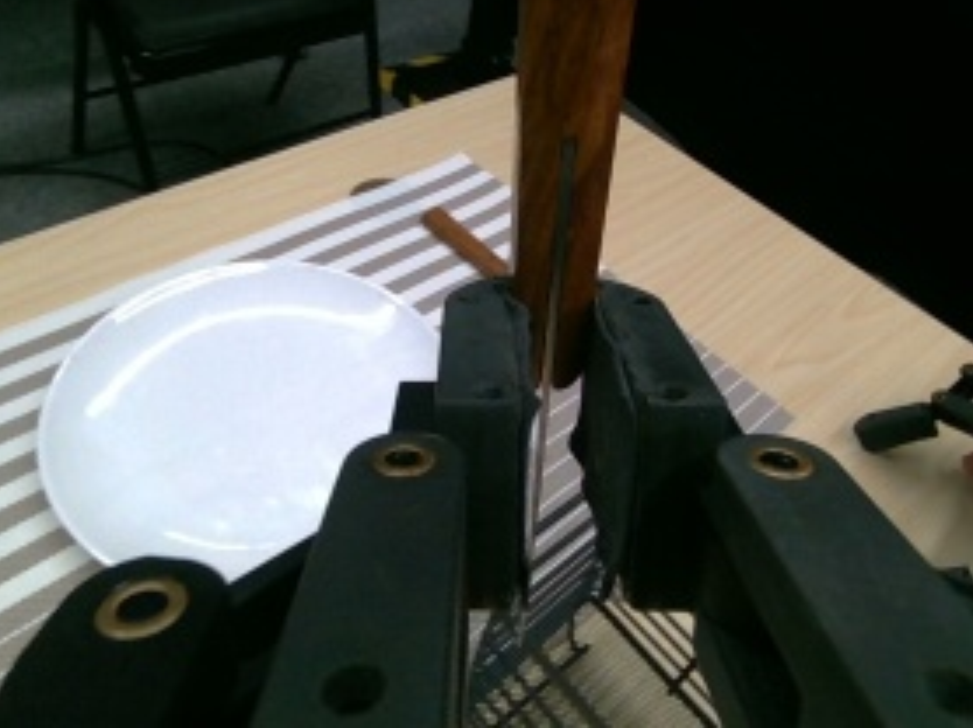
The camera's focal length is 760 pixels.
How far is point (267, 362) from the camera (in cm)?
40.4
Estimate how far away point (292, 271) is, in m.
0.435
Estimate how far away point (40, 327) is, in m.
0.405
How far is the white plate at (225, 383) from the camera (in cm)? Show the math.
Real size ≈ 19.0 cm
Opposite edges: (99, 559), (326, 270)
Size in the image = √((326 − 99)² + (559 − 270)²) = 367 px
Distance = focal length × real size / size in the image = 760 × 19.0 / 367 = 39.3 cm
